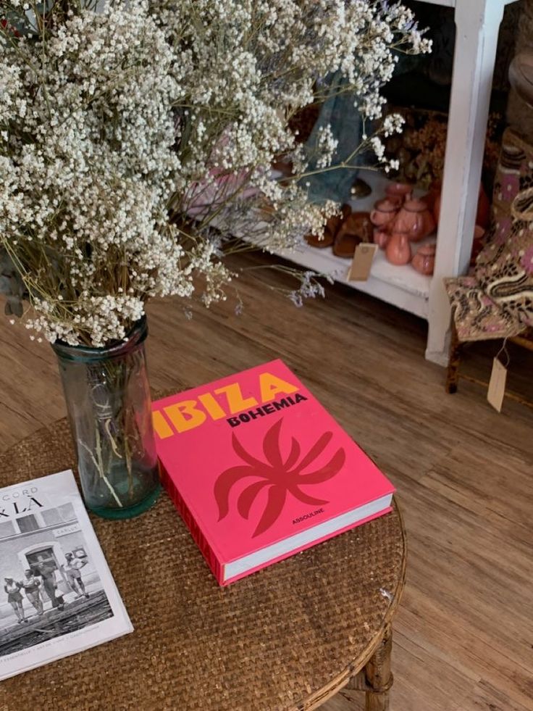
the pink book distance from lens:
1.68 metres
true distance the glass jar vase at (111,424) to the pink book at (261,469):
0.22 metres
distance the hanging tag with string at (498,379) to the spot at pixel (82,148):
1.19 metres
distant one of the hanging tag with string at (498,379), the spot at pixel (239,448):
The hanging tag with string at (498,379)
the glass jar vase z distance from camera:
1.59 metres
